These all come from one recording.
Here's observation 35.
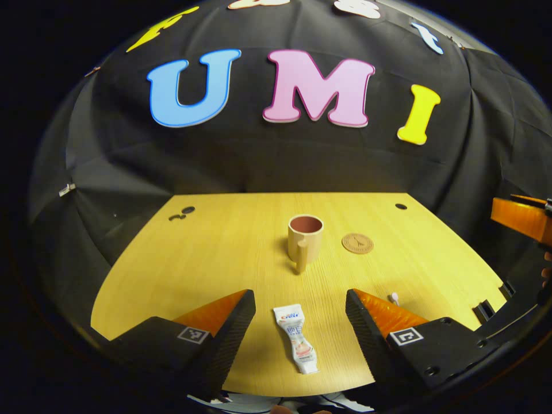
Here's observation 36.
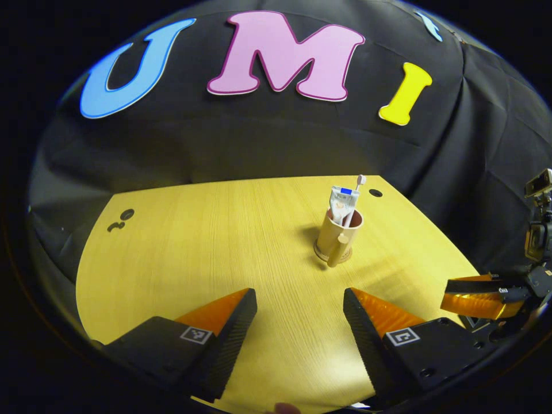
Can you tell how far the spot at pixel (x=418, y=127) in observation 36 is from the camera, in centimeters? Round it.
The spot at pixel (x=418, y=127) in observation 36 sits 50 cm from the camera.

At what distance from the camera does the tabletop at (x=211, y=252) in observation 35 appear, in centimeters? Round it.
The tabletop at (x=211, y=252) in observation 35 is at a depth of 45 cm.

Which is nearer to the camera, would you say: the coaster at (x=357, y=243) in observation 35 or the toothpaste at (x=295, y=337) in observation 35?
In the depth comparison of the coaster at (x=357, y=243) in observation 35 and the toothpaste at (x=295, y=337) in observation 35, the closer one is the toothpaste.

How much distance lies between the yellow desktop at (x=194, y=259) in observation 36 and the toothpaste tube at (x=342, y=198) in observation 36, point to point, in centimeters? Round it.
The segment joining the yellow desktop at (x=194, y=259) in observation 36 and the toothpaste tube at (x=342, y=198) in observation 36 has a length of 31 cm.

